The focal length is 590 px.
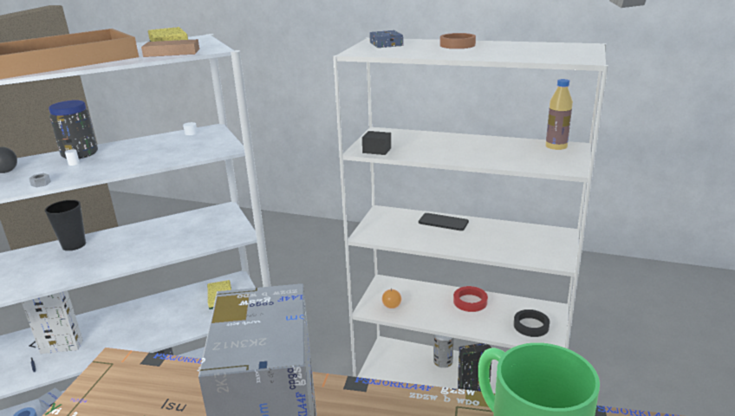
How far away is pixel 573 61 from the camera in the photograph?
131.9cm

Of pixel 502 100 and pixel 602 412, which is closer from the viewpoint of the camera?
pixel 602 412

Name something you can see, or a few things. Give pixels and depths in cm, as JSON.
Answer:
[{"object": "mug", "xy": [539, 381], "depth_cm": 51.5}]

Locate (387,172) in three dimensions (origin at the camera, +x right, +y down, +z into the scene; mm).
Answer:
(97, -167, 2795)

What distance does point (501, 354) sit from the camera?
508 mm

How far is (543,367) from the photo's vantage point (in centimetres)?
50.7

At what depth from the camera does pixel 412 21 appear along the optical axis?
2.45 metres

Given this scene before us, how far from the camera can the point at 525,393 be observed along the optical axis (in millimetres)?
521

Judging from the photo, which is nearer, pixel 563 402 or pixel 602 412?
pixel 563 402

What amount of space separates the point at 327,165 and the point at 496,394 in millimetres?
2458

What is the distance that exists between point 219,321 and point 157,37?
101.1 centimetres

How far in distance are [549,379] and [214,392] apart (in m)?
0.29

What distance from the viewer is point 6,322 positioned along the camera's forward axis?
2.31 m

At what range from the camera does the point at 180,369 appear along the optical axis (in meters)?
0.64

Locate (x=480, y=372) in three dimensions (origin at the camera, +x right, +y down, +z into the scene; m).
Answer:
(0.103, 0.150, 0.538)

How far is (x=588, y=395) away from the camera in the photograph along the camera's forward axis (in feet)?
1.56

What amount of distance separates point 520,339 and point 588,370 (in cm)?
126.2

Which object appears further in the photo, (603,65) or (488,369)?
(603,65)
